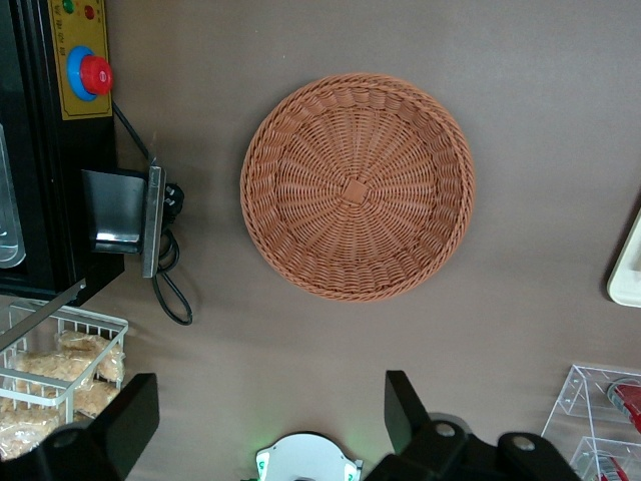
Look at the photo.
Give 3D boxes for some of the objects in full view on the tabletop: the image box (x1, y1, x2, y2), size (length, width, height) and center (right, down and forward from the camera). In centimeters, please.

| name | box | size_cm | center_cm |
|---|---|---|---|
| round wicker basket | [241, 73, 475, 301] | [28.2, 28.1, 5.9] | [4.6, -6.3, 51.3] |

